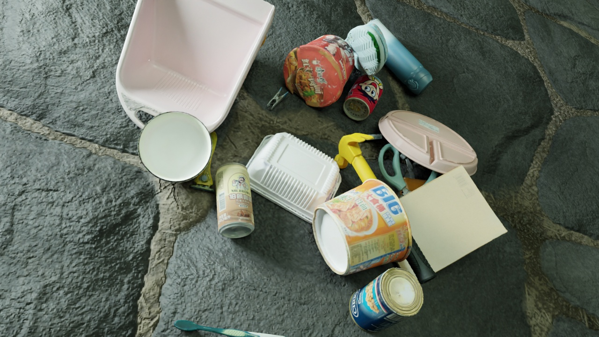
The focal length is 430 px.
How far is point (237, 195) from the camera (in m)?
0.69
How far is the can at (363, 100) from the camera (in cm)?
95.3
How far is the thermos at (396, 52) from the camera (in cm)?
107.6
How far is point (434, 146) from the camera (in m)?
0.91
